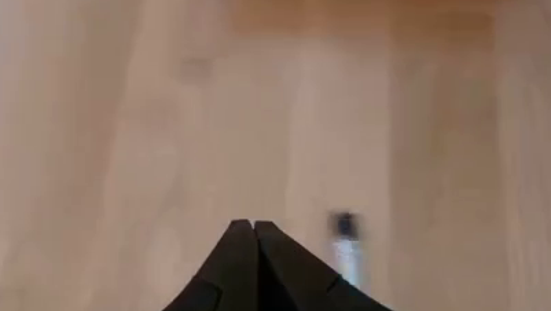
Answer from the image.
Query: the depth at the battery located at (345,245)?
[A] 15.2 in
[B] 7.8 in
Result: B
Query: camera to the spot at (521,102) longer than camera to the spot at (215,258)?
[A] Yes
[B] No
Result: A
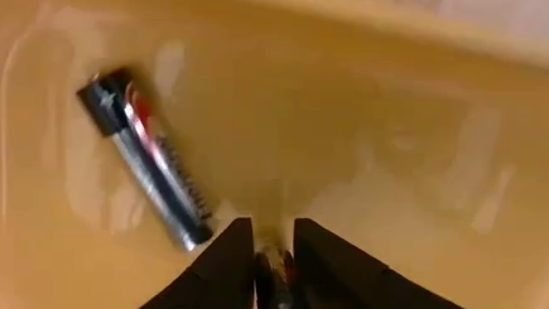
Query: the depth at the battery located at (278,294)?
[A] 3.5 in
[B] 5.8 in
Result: A
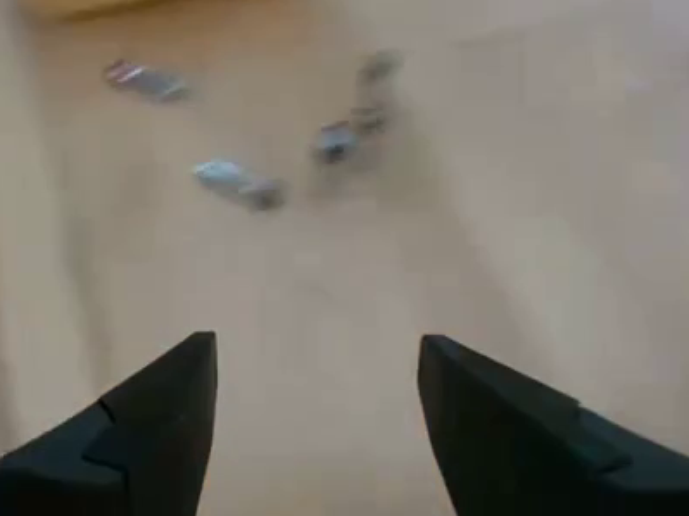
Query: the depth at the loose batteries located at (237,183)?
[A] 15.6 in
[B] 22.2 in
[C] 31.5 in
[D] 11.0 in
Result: D
